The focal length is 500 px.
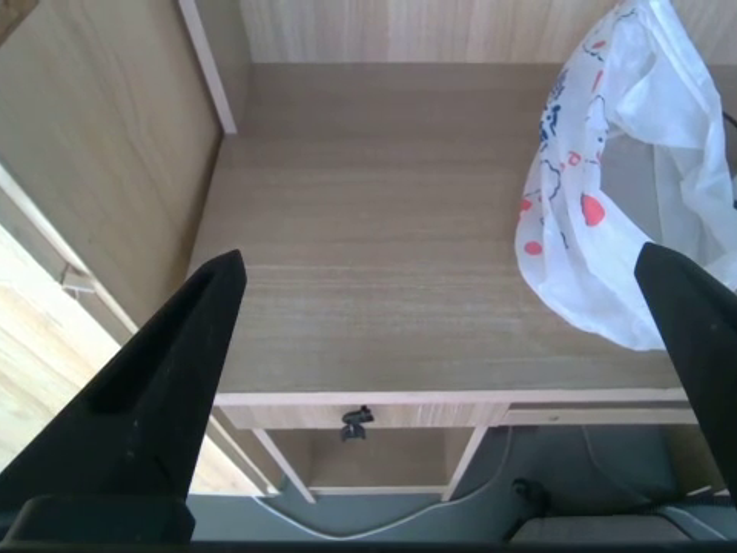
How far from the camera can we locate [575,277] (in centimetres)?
42.5

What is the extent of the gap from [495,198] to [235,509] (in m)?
0.809

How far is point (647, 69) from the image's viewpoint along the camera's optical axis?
534 mm

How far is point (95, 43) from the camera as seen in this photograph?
375 mm

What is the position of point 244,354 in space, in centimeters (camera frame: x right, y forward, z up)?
(-10.7, 44.6, -6.7)

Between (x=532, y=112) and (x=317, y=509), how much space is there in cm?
81.0

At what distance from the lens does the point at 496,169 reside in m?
0.567

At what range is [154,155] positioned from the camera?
0.463m

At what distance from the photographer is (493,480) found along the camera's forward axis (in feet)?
3.355

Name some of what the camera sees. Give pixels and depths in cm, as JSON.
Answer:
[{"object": "bag", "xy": [622, 183], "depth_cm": 54.7}]

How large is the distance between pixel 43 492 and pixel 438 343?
1.273ft

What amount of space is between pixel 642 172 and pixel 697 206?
7.2cm

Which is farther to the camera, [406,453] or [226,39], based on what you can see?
[406,453]

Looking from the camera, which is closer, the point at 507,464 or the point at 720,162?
the point at 720,162

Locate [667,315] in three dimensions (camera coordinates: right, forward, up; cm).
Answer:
(6.5, 11.0, -0.9)

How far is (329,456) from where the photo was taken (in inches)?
37.63

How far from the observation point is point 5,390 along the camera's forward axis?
0.556m

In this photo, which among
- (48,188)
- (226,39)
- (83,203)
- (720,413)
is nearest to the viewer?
(720,413)
